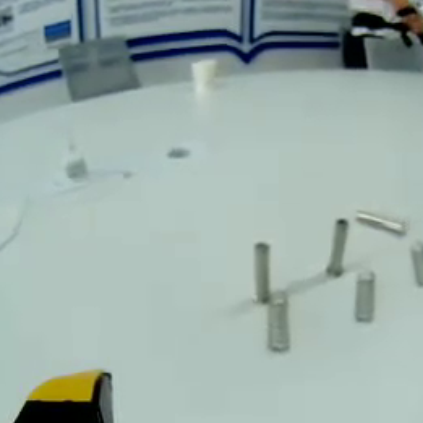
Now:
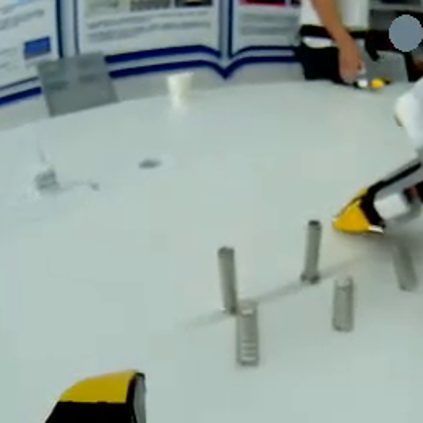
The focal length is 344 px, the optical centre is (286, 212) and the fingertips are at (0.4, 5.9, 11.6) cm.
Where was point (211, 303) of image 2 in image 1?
[243, 293]
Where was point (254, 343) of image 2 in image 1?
[285, 331]
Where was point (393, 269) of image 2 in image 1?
[410, 265]
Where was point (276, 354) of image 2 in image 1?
[304, 342]
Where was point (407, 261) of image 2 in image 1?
out of view
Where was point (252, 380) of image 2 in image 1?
[281, 366]
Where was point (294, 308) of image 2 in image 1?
[320, 299]
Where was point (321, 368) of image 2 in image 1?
[345, 355]
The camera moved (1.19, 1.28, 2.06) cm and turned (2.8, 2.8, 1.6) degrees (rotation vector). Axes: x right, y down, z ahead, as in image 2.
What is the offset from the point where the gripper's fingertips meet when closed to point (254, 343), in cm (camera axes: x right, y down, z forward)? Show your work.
Match in image 1: (285, 331)
Lens distortion: too large to triangulate
Estimated depth ≈ 23.5 cm
Right of the camera ≈ -2.3 cm
Down from the camera ≈ 9.4 cm
Offset = (right, down, depth) - fingertips = (-2.3, 9.4, 23.5) - (0.4, 5.9, 11.6) = (-2.7, 3.5, 11.9) cm
If I closed now, would that point be between the fingertips? no
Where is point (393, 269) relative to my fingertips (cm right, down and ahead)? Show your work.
Match in image 1: (410, 265)
Lens distortion: small
Without the rotation = (410, 265) rotated by (-2.8, -2.8, -1.6) degrees = (394, 278)
Shift in y = 278 - 269 = 9 px, too small to triangulate
Estimated depth ≈ 31.8 cm
Right of the camera ≈ 10.3 cm
Down from the camera ≈ 5.5 cm
Offset = (right, down, depth) - fingertips = (10.3, 5.5, 31.8) - (0.4, 5.9, 11.6) = (9.9, -0.4, 20.2) cm
If I closed now, would that point be between the fingertips? no
